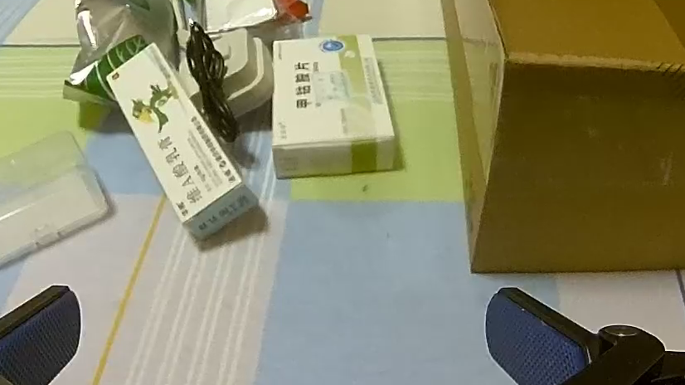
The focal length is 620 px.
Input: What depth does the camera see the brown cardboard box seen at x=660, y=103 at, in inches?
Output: 9 inches.
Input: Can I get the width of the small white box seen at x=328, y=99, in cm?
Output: 7 centimeters.
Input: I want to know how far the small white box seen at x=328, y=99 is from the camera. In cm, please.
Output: 39 centimeters.
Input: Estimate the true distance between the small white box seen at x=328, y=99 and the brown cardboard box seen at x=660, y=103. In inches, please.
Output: 8 inches.
